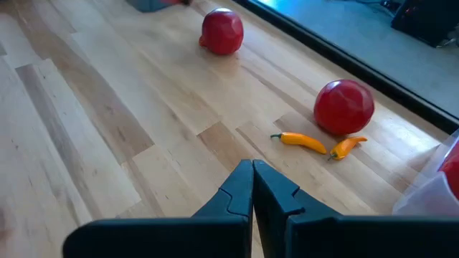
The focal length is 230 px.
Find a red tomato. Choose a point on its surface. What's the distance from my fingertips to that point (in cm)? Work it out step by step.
Where the fingertips would meet: at (255, 169), depth: about 10.9 cm
Red tomato: at (345, 102), depth: about 26.7 cm
Ahead = object depth - fingertip depth = 26.7 - 10.9 = 15.8 cm
Right of the fingertips: about 11.8 cm
Down from the fingertips: about -5.0 cm
Distance = sqrt(ahead^2 + right^2 + down^2) = sqrt(15.8^2 + 11.8^2 + (-5.0)^2) = 20.3 cm
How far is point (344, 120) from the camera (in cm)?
27.0
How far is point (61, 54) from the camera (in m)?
0.351
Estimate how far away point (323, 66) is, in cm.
39.0
